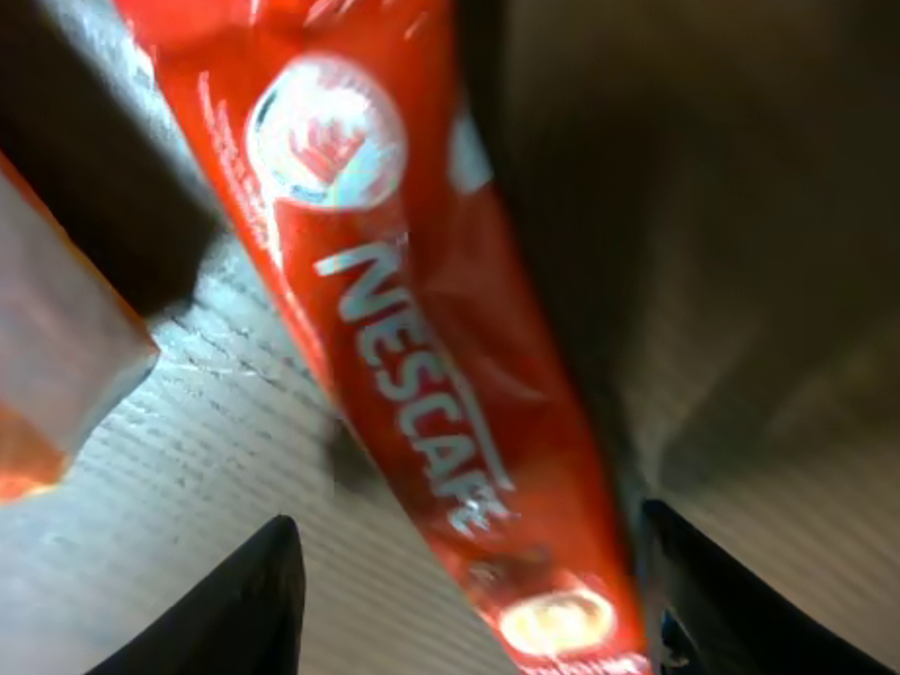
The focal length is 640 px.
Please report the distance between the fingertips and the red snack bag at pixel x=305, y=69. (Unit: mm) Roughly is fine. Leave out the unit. 71
